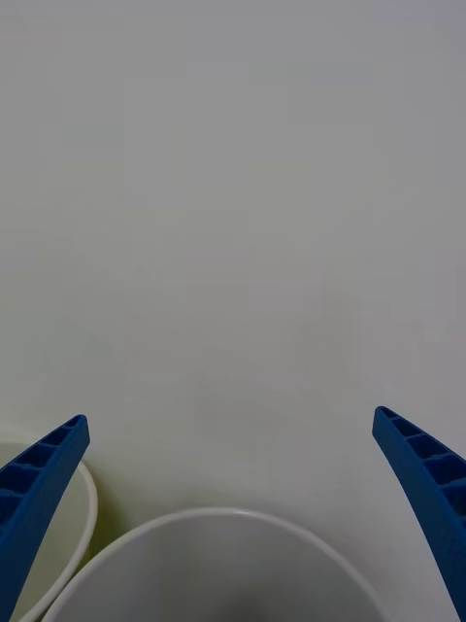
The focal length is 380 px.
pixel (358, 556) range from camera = 11.5 inches
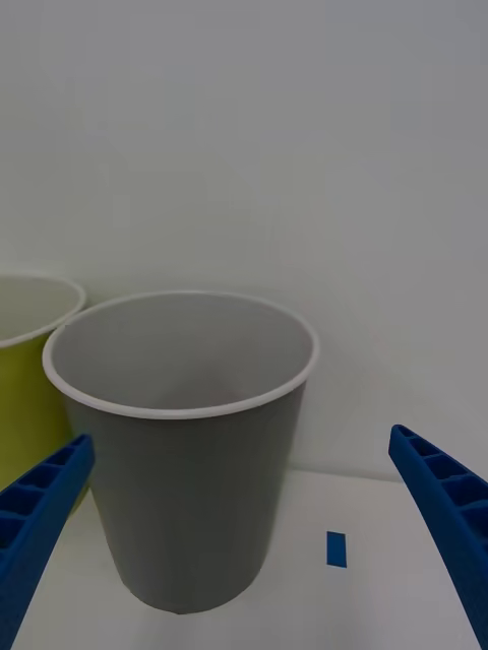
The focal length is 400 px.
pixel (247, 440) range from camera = 10.0 inches
